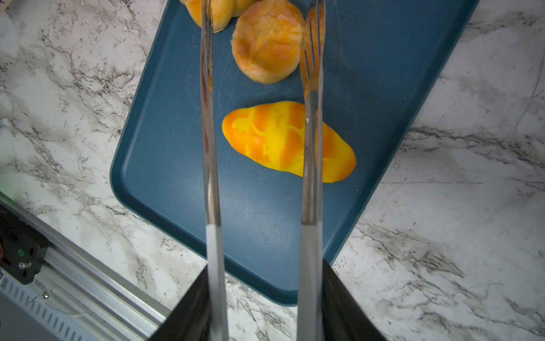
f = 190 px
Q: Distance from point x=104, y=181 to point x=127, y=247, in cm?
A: They're about 8.7 centimeters apart.
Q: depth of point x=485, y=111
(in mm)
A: About 176 millimeters from the camera.
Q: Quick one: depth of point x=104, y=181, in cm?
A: About 24.9 centimeters.
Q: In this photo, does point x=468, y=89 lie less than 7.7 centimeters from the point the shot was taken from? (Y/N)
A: N
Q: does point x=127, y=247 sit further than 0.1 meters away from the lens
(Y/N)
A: Y
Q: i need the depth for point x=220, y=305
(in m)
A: 0.075 meters or so.
